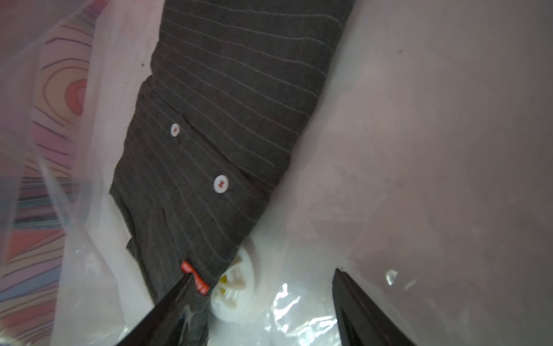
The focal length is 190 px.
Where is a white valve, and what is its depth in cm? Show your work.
Pixel: (232, 287)
Opposite edges: (221, 319), (251, 262)
Span in the image = √((251 - 221)² + (319 - 262)²) = 64 px
Actual span ≈ 4.7 cm
Depth = focal length · actual span / span in the image = 190 · 4.7 / 64 = 14.0 cm
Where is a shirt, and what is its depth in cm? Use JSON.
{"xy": [227, 119], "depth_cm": 14.9}
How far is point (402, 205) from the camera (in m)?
0.098
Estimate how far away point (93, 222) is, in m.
0.316
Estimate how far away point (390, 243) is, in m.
0.099
